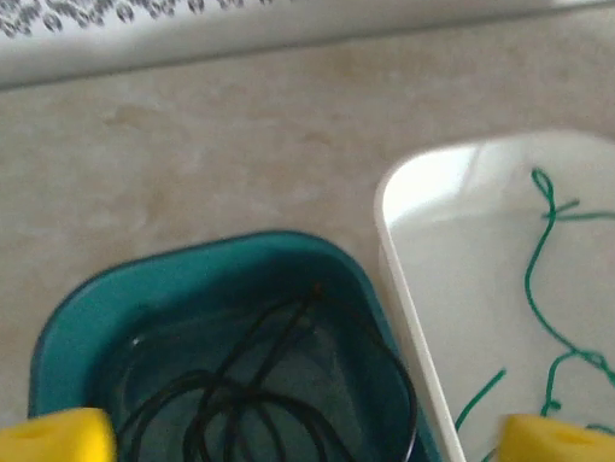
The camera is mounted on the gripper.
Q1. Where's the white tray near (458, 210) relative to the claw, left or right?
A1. Pretty sure it's right.

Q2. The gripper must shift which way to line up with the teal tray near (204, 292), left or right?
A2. It's left for the teal tray near (204, 292).

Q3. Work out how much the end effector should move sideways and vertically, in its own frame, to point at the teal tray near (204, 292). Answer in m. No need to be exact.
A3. The sideways and vertical offset from the gripper's axis to the teal tray near (204, 292) is 0.05 m to the left and 0.06 m down.

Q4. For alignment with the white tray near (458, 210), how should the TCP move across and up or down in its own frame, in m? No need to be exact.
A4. It's 0.11 m to the right and 0.04 m down in the gripper's frame.

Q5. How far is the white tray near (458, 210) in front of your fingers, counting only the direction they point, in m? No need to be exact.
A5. Approx. 0.23 m.

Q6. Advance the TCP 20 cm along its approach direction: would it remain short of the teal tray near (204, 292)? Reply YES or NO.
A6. NO.

